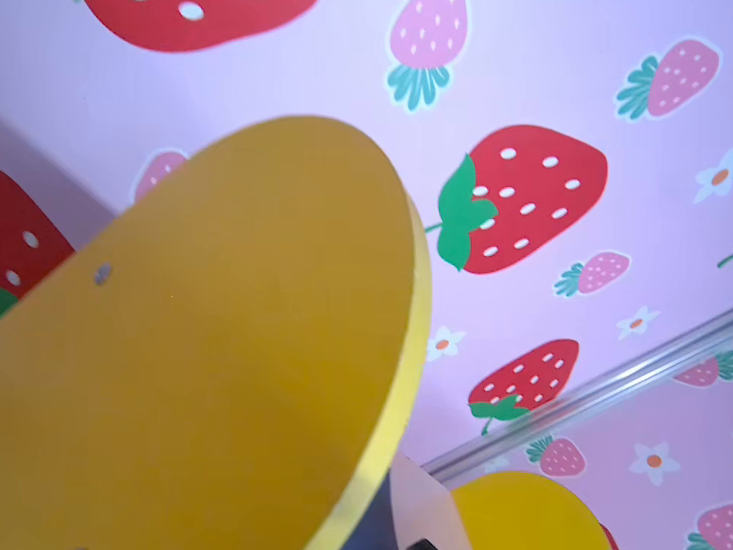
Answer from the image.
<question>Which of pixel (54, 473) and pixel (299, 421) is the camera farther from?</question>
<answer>pixel (54, 473)</answer>
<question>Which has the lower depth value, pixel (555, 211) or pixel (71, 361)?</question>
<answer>pixel (71, 361)</answer>
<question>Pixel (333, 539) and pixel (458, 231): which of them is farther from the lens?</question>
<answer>pixel (458, 231)</answer>
